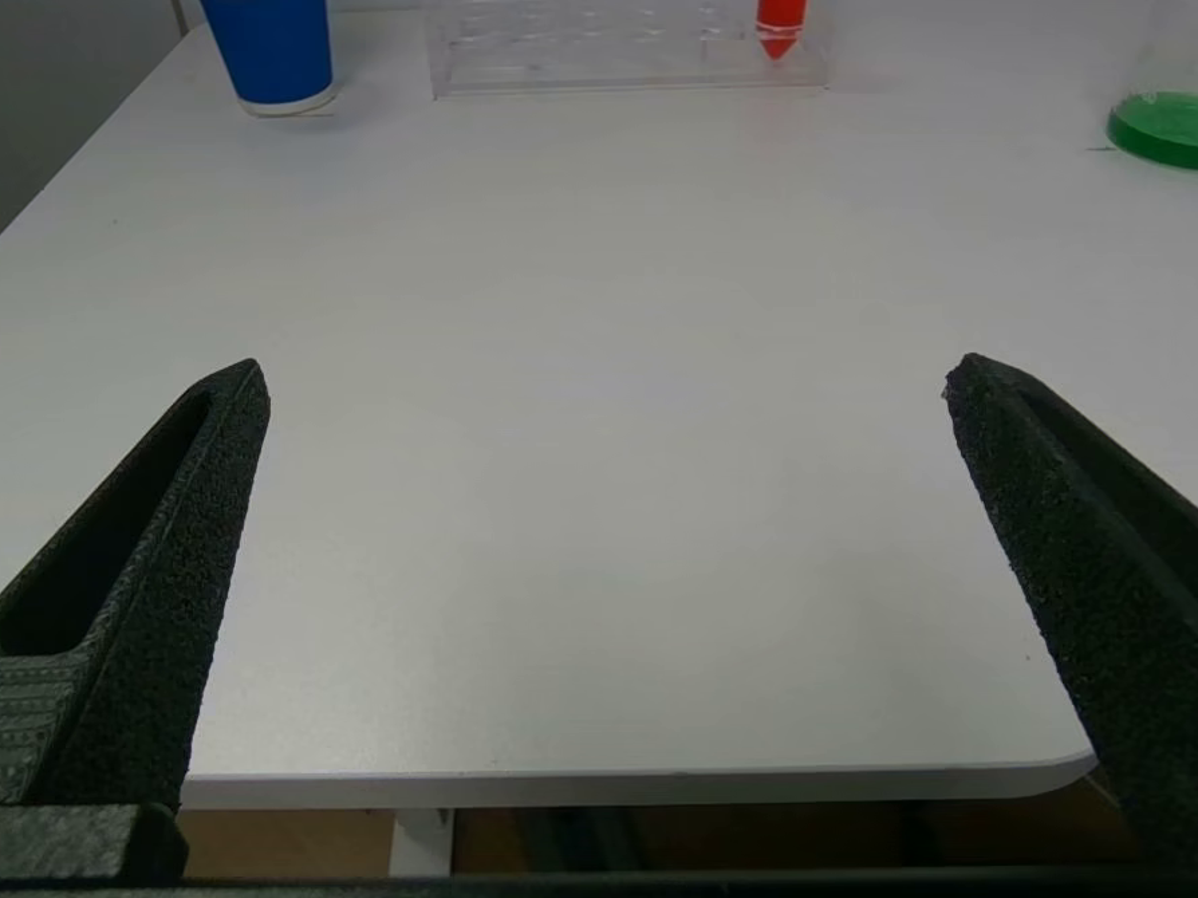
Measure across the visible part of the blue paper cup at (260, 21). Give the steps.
True span ≈ 6.4 cm
Edge pixels: (211, 26), (325, 16)
Span in the image = √((325 - 211)² + (26 - 16)²) = 114 px
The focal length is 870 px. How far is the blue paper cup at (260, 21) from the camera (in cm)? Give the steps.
Distance from the camera = focal length × true span / span in the image = 870 × 6.4 / 114 = 48.8 cm
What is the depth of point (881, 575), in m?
0.252
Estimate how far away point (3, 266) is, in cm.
39.9
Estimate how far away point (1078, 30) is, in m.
0.573
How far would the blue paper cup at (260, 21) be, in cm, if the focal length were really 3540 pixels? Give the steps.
Distance from the camera = focal length × true span / span in the image = 3540 × 6.4 / 114 = 198.7 cm
